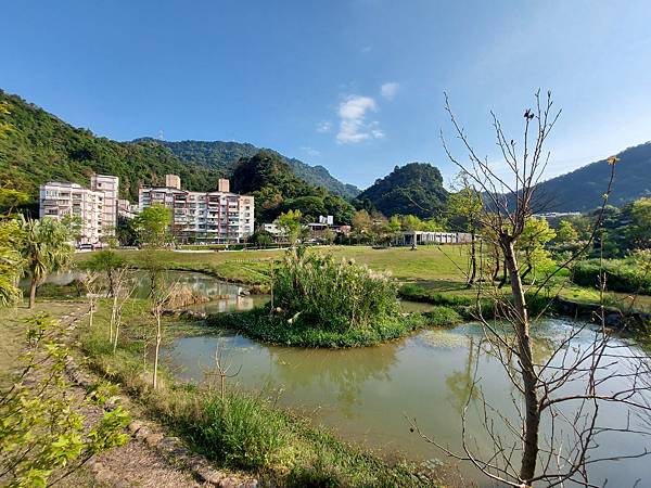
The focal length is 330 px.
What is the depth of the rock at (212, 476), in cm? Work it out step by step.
Edge pixels: (198, 471), (221, 481)
Physical size ~ 30.5 cm
Size in the image = sqrt((221 - 198)**2 + (481 - 471)**2) = 25 px
Distance = focal length * physical size / size in the image = 330 * 30.5 / 25 = 402.6 cm
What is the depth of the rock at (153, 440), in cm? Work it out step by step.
Edge pixels: (144, 439), (162, 439)
Physical size ~ 25.6 cm
Size in the image = 162 - 144 = 18 px
Distance = focal length * physical size / size in the image = 330 * 25.6 / 18 = 469.3 cm
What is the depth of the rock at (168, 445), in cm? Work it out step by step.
Edge pixels: (157, 444), (181, 444)
Physical size ~ 33.5 cm
Size in the image = 181 - 157 = 24 px
Distance = focal length * physical size / size in the image = 330 * 33.5 / 24 = 460.6 cm
